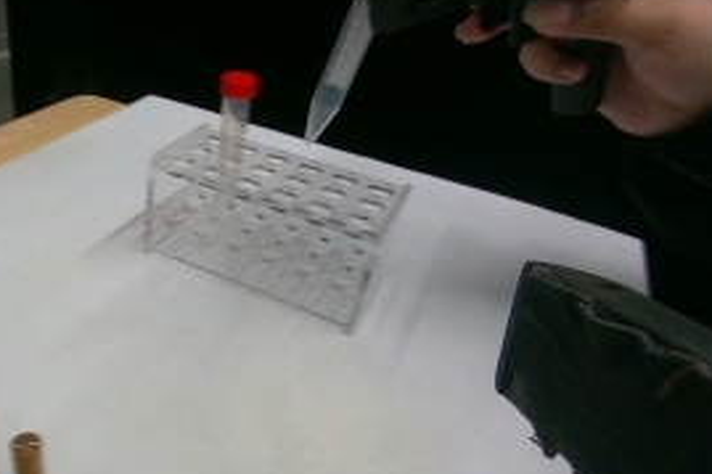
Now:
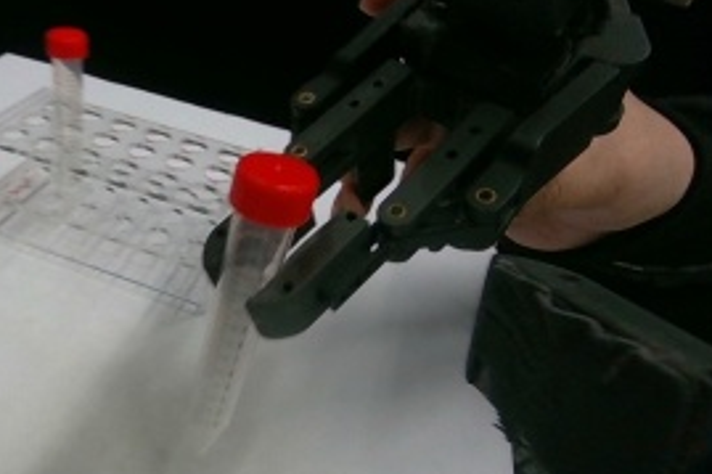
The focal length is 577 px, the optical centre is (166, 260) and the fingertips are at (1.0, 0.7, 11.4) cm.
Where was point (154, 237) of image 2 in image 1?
[305, 259]
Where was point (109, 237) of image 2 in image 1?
[262, 258]
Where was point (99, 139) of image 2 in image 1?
[256, 170]
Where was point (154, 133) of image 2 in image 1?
[306, 168]
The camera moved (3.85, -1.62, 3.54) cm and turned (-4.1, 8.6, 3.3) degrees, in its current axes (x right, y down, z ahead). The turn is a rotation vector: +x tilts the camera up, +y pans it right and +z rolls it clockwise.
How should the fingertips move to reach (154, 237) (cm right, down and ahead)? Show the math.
In image 1: (305, 259)
Lens distortion: small
Without the rotation = (305, 259) rotated by (4.1, -8.6, -3.3) degrees = (215, 213)
Disparity in x = 215 - 154 = 61 px
Pixels from centre = 215 - 166 = 49 px
Depth = (focal length * move right - pixels from centre * move ahead) / disparity = (577 * 3.85 - 49 * 3.54) / 61 = (2221.45 - 173.46) / 61 = 2047.99 / 61 = 33.6 cm
Right of the camera = (x - centre x) * depth / focal length = (154 - 166) * 33.6 / 577 = -0.7 cm
Down from the camera = (y - centre y) * depth / focal length = (237 - 260) * 33.6 / 577 = -1.3 cm
Offset = (right, down, depth) - fingertips = (-0.7, -1.3, 33.6) - (1.0, 0.7, 11.4) = (-1.7, -2.0, 22.2) cm
Between the fingers? no
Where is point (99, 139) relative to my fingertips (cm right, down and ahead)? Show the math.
In image 1: (256, 170)
Lens distortion: small
Without the rotation = (256, 170) rotated by (4.1, -8.6, -3.3) degrees = (163, 126)
Disparity in x = 163 - 99 = 64 px
Pixels from centre = 163 - 166 = -3 px
Depth = (focal length * move right - pixels from centre * move ahead) / disparity = (577 * 3.85 - (-3) * 3.54) / 64 = (2221.45 - (-10.62)) / 64 = 2232.07 / 64 = 34.9 cm
Right of the camera = (x - centre x) * depth / focal length = (99 - 166) * 34.9 / 577 = -4.1 cm
Down from the camera = (y - centre y) * depth / focal length = (139 - 260) * 34.9 / 577 = -7.3 cm
Offset = (right, down, depth) - fingertips = (-4.1, -7.3, 34.9) - (1.0, 0.7, 11.4) = (-5.1, -8.0, 23.5) cm
Between the fingers? no
